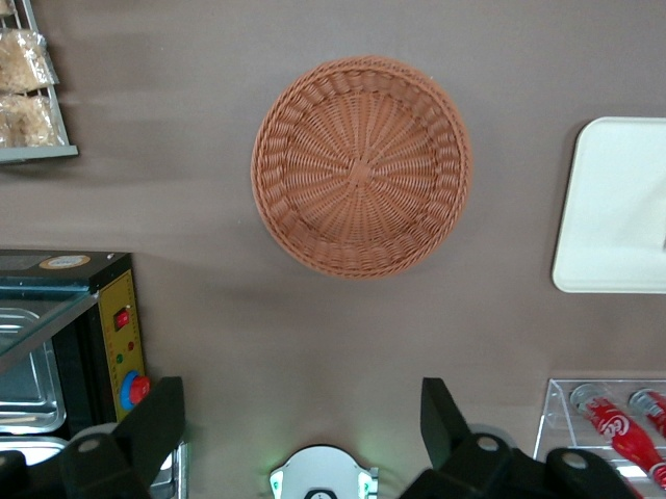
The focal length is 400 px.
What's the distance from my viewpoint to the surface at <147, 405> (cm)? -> 12.4 centimetres, roughly.
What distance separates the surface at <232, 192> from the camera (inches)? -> Roughly 23.7 inches from the viewpoint.
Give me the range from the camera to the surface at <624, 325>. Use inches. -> Its depth is about 26.4 inches.
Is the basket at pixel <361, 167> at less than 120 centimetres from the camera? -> yes
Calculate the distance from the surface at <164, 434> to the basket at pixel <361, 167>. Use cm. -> Estimated: 48.9 centimetres.
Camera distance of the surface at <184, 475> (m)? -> Its depth is about 0.713 metres.
